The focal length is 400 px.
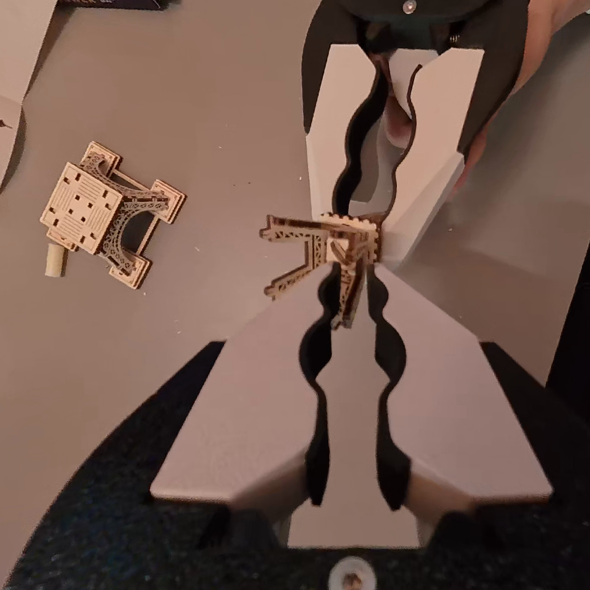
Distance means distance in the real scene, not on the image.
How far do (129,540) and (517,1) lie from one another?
0.664 feet

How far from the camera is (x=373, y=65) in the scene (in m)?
0.171

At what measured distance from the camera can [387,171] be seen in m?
0.291

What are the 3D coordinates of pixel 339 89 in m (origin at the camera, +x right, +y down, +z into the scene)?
(0.022, -0.090, 0.177)

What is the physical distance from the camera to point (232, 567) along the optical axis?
0.052 metres

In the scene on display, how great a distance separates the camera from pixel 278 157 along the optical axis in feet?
1.018

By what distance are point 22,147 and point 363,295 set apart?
0.294 meters

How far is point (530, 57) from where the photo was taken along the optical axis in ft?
0.598

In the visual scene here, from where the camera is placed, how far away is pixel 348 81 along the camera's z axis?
0.576 ft

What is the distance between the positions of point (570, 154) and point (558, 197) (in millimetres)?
31

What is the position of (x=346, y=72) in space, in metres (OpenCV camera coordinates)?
(0.025, -0.097, 0.176)

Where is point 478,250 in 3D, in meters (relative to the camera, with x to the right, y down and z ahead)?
(0.137, -0.032, 0.276)

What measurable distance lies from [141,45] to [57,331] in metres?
0.233

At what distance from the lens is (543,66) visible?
0.261m

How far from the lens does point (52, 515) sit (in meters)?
0.067

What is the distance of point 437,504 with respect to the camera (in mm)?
63
